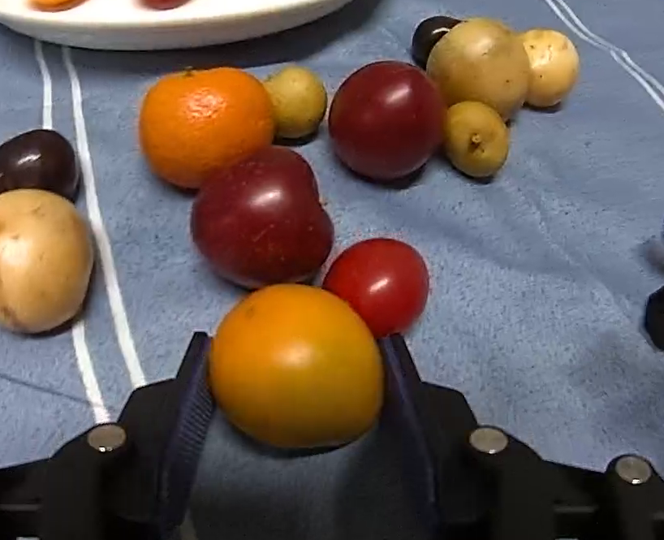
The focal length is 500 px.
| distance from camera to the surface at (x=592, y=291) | 6 in |
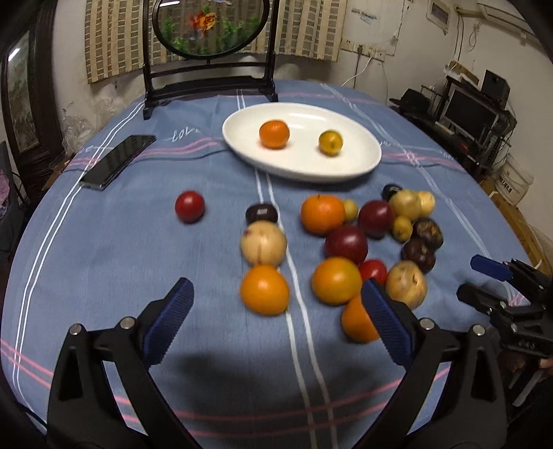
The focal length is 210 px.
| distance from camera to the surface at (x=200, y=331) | 5 in |
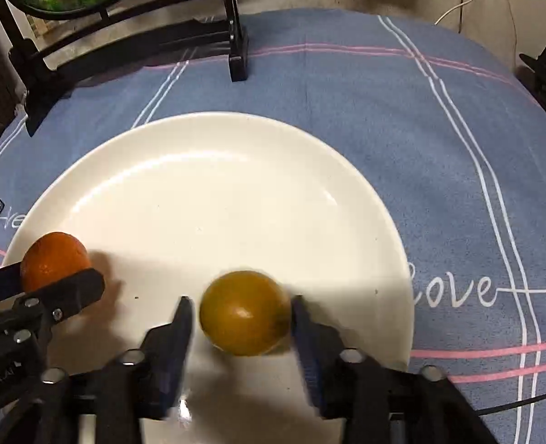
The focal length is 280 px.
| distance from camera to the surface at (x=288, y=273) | 6 in |
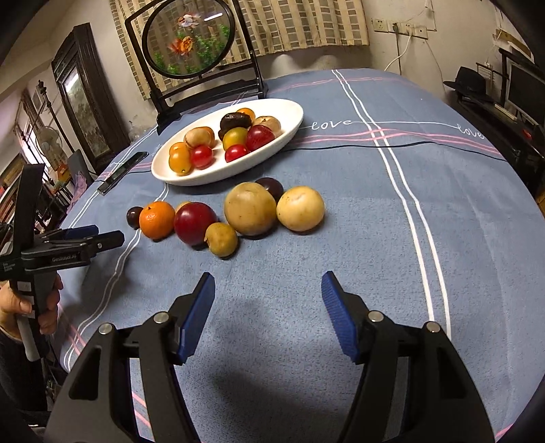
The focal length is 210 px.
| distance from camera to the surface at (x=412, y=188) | 7 in |
